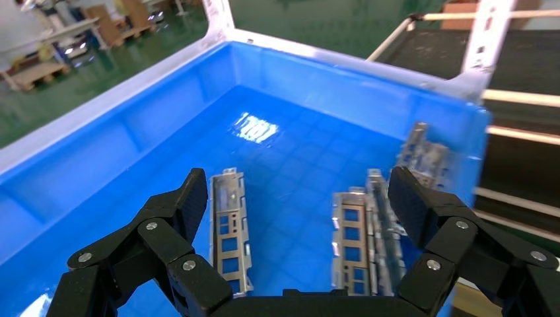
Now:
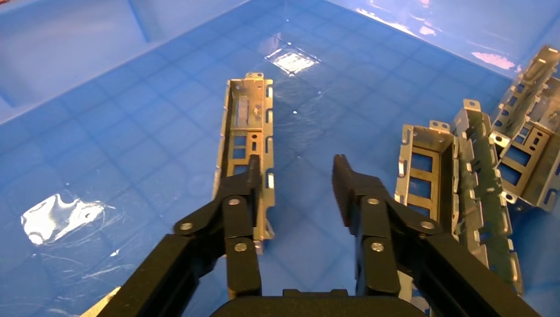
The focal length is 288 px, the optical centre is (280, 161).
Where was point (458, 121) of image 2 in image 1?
[367, 185]
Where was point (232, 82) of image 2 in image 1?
[214, 178]
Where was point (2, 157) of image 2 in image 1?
[40, 264]
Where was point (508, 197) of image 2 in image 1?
[401, 231]
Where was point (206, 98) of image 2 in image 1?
hidden
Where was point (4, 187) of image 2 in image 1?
[48, 288]
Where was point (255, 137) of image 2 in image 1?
[234, 216]
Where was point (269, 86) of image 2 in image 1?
[241, 178]
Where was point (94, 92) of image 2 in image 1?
[104, 198]
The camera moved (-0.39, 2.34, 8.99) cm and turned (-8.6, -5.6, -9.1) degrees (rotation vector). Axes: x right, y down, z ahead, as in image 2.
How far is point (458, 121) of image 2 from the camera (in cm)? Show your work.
In image 1: (367, 185)
Lens distortion: small
Without the rotation = (367, 185) rotated by (8.6, 5.6, 9.1) degrees = (397, 158)
Shift in x = 397 - 458 = -61 px
Pixels from centre = 397 - 280 = 117 px
Depth = (focal length * move right - pixels from centre * move ahead) / shift = (288 * (-0.39) - 117 * 8.99) / (-61) = (-112.32 - 1051.83) / (-61) = -1164.15 / (-61) = 19.1 cm
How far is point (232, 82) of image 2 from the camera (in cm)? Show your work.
In image 1: (214, 178)
Lens distortion: small
Without the rotation = (214, 178) rotated by (8.6, 5.6, 9.1) degrees = (244, 127)
Shift in y = 127 - 82 = 45 px
Pixels from centre = 127 - 161 = -34 px
Depth = (focal length * move down - pixels from centre * move ahead) / shift = (288 * 2.34 - (-34) * 8.99) / 45 = (673.92 - (-305.66)) / 45 = 979.58 / 45 = 21.8 cm
